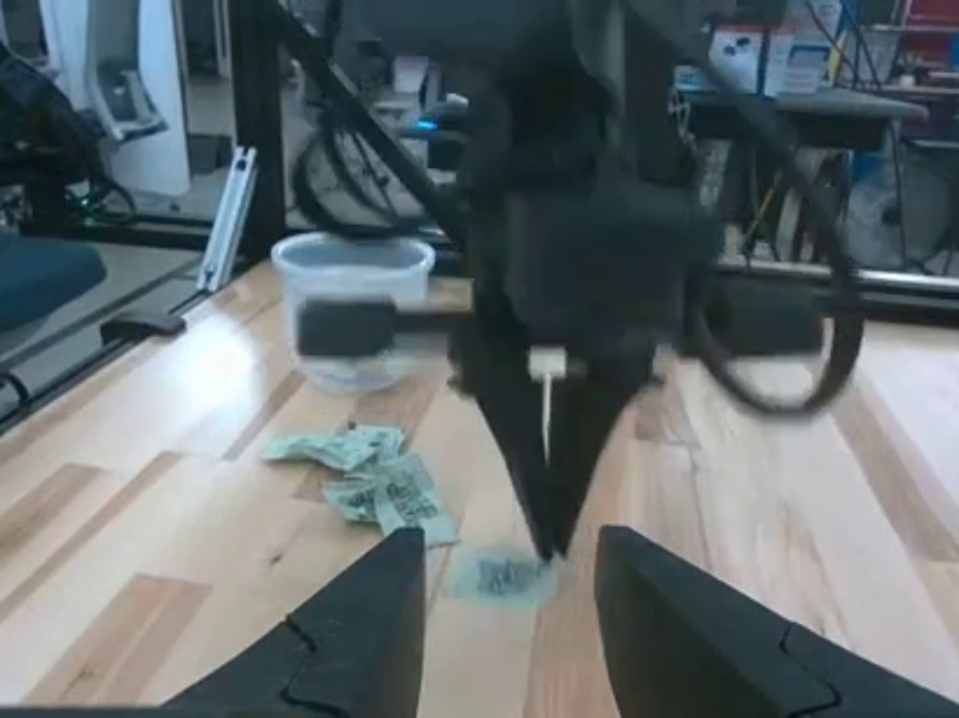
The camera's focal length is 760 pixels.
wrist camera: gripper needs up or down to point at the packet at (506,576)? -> down
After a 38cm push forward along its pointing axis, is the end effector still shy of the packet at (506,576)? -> no
